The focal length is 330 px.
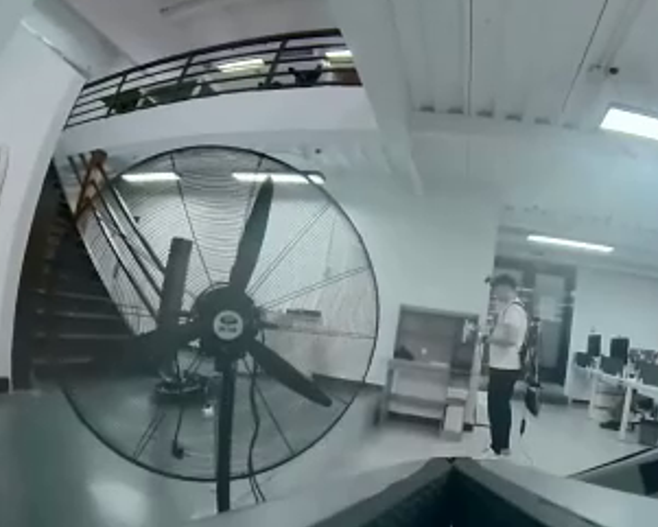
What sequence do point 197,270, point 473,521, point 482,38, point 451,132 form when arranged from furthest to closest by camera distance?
point 451,132 > point 482,38 > point 197,270 > point 473,521

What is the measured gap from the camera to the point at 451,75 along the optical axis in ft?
7.050

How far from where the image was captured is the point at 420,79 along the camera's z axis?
229.4 centimetres

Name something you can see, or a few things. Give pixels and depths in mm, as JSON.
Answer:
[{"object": "fan", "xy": [219, 320], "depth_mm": 775}]

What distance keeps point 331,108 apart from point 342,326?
2549 mm

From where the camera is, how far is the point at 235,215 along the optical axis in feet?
2.618

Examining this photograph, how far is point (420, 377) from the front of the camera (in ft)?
10.136

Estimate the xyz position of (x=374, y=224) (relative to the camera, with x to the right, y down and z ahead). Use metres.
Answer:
(0.491, -0.439, 3.639)

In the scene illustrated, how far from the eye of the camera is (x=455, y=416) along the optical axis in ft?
9.312

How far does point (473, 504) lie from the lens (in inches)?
2.99

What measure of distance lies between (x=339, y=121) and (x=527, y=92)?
1.580 metres

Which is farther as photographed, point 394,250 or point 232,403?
point 394,250

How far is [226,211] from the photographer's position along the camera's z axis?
79.5 cm

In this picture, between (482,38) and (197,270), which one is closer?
(197,270)

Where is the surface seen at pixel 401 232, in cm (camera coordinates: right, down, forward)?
(76.5, -34.1, 353.1)

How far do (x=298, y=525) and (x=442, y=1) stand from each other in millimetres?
2310

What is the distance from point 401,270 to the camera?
135.81 inches

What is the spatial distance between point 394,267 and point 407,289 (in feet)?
0.910
